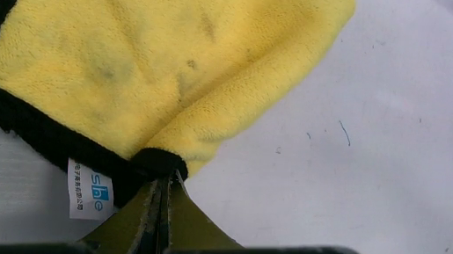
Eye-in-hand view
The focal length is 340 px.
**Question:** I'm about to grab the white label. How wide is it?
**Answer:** 16 mm.

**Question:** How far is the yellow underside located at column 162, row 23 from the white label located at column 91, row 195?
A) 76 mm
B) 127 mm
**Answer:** A

